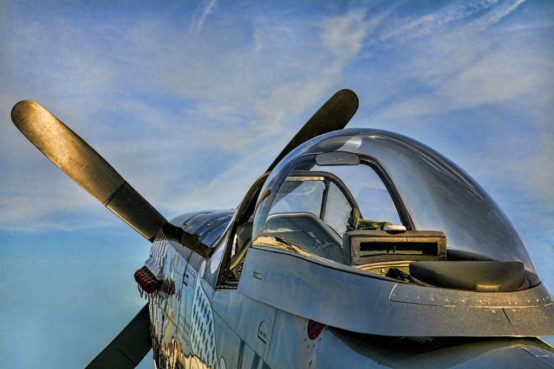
Operator: Does the clear canopy glass located at (383, 195) have a width larger than 6 feet? Return a boolean.
Robot: false
